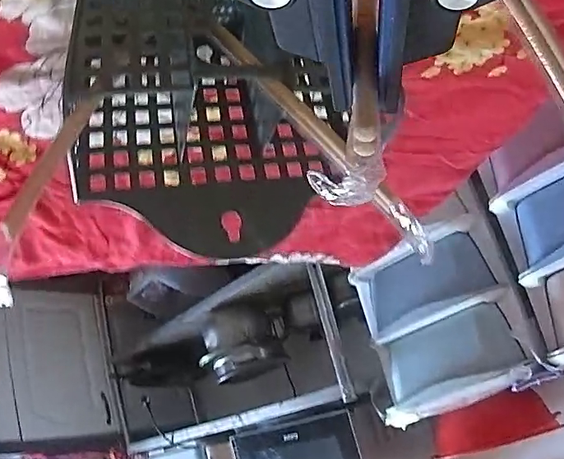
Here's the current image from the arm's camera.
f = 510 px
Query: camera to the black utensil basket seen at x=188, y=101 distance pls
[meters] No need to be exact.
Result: 0.24
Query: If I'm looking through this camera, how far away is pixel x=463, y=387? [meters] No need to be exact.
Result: 0.87
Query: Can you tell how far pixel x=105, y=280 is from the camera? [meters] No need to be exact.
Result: 1.96
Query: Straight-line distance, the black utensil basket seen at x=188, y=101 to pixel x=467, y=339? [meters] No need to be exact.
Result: 0.83
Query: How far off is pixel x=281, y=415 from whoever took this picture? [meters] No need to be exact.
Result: 1.19
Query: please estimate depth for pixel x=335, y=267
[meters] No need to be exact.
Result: 1.33
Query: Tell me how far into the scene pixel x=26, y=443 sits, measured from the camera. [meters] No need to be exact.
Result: 1.54
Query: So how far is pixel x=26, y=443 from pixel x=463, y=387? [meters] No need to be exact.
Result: 1.51
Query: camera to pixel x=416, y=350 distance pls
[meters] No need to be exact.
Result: 0.99
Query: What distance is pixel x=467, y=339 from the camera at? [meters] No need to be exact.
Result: 0.91
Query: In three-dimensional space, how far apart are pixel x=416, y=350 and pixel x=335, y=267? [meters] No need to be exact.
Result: 0.39
